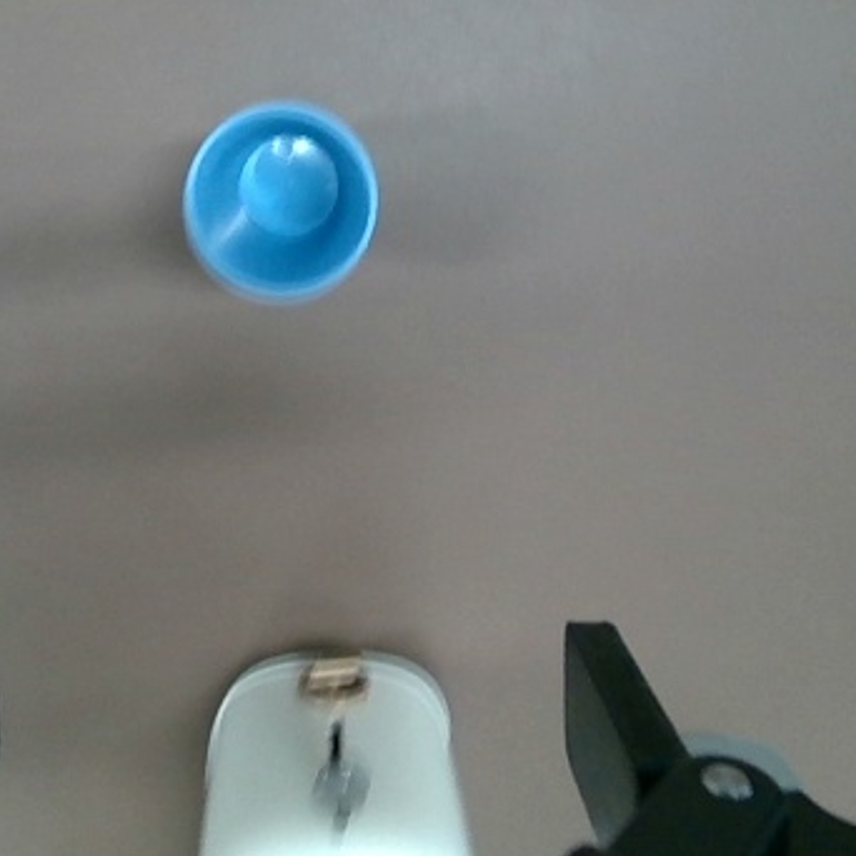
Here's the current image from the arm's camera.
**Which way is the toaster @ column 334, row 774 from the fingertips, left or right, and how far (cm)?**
0.9 cm right

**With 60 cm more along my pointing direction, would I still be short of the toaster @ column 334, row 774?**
no

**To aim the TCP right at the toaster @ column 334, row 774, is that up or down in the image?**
down

